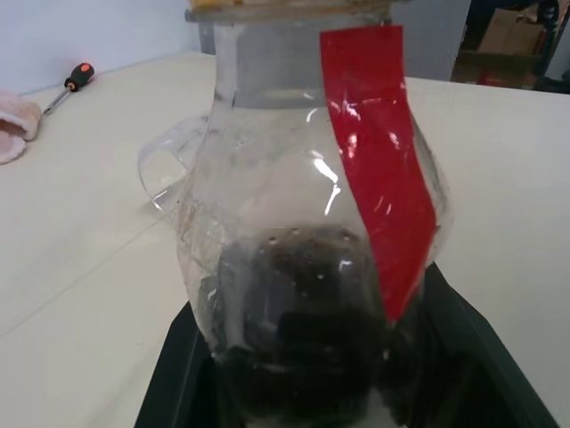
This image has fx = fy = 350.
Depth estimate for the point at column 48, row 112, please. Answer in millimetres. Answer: Roughly 444 millimetres from the viewpoint.
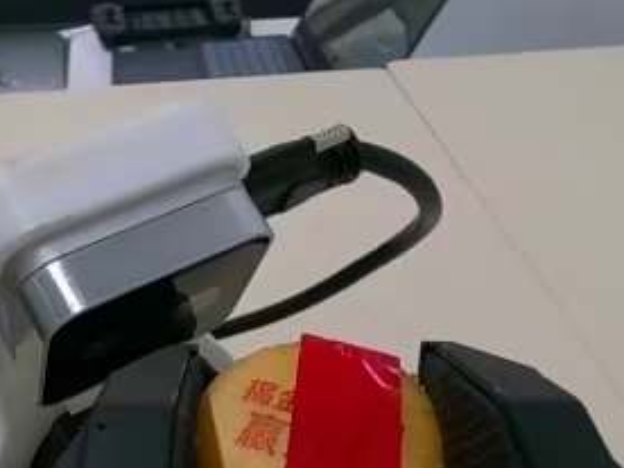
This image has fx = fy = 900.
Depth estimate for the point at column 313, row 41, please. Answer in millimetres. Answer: Roughly 1070 millimetres from the viewpoint.
